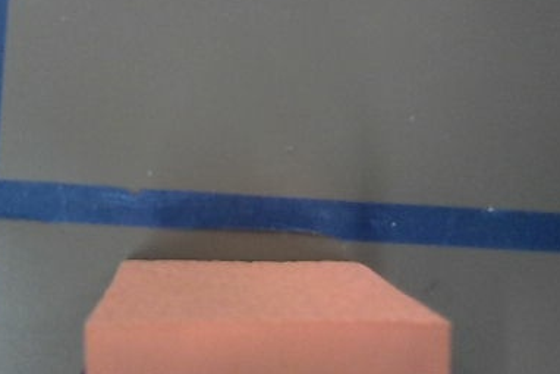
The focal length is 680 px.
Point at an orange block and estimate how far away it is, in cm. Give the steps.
Position in the image: (227, 367)
Endpoints: (85, 365), (449, 365)
Apparent size = 449 - 85 = 364 px
Actual size ≈ 5.8 cm
Depth = focal length × actual size / apparent size = 680 × 5.8 / 364 = 10.8 cm
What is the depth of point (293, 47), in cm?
17.2
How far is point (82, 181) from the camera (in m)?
0.170
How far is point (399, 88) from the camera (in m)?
0.171
